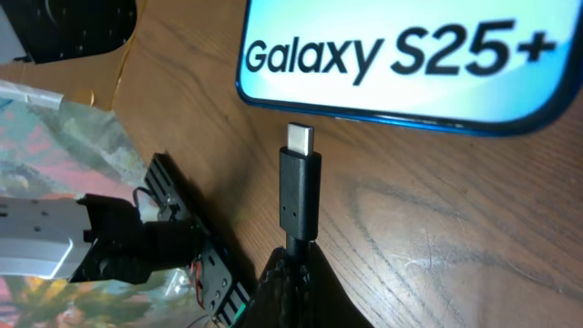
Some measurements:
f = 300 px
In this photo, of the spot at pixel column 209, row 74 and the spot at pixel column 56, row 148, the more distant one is the spot at pixel column 56, row 148.
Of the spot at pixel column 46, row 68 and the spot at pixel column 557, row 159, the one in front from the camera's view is the spot at pixel column 557, row 159.
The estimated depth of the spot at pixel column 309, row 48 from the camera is 0.069 meters.
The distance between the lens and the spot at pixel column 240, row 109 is 0.419 meters.
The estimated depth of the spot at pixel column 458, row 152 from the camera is 0.230 meters.
